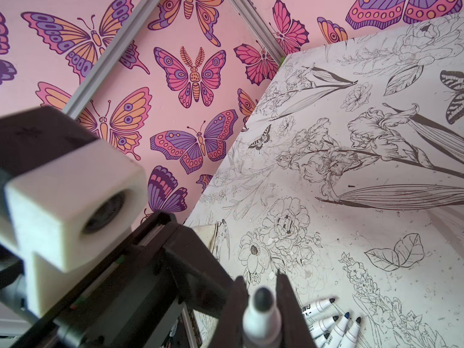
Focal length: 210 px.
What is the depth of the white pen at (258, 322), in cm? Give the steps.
True span ≈ 1.2 cm
Edges: (242, 322), (282, 322)
Span in pixels = 282 − 242 = 40 px
Depth = focal length × true span ÷ span in pixels = 210 × 1.2 ÷ 40 = 6.3 cm
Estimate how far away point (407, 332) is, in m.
0.22
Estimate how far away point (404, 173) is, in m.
0.29
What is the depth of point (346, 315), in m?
0.26
